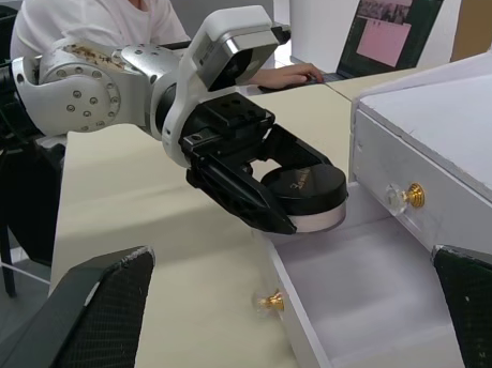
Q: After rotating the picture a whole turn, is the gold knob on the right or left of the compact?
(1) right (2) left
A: 1
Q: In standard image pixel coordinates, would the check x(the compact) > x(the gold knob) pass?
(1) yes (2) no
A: 2
